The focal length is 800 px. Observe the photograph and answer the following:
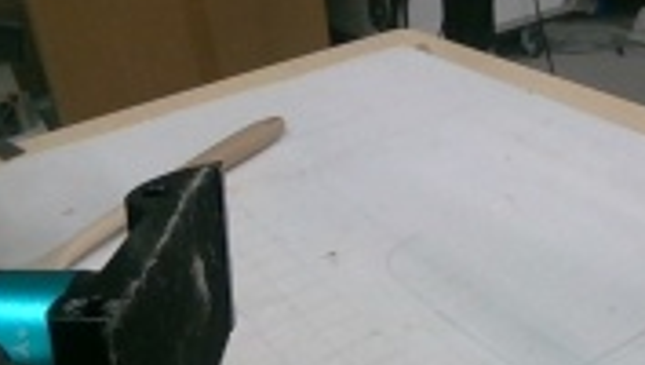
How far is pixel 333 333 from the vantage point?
39.7cm

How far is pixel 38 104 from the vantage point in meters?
2.339

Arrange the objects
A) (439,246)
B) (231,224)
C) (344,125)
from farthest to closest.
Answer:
1. (344,125)
2. (231,224)
3. (439,246)

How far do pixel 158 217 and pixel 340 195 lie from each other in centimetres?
44.3

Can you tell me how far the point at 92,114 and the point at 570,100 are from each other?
1600 millimetres

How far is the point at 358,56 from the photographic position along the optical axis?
33.14 inches

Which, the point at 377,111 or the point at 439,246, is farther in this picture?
the point at 377,111

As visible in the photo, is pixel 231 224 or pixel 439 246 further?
pixel 231 224

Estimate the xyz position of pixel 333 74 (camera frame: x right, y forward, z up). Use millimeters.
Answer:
(12, 741, 100)

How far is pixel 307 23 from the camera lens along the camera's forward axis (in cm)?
214.1

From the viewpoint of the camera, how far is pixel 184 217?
3.52 inches

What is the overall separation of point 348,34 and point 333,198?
6.800 ft

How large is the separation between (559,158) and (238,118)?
0.910 feet

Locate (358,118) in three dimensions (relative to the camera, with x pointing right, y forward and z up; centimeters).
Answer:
(3.1, 63.9, 5.1)

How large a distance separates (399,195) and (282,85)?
0.832 feet

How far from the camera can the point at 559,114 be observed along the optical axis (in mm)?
593

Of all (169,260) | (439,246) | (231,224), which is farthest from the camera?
(231,224)

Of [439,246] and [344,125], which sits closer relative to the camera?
[439,246]

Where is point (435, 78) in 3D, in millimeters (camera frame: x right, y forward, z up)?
(101, 698, 92)

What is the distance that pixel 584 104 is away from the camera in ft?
2.028

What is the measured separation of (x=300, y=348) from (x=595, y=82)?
207.3cm

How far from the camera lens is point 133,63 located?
2000 millimetres

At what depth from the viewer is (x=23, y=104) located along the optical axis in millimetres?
2300
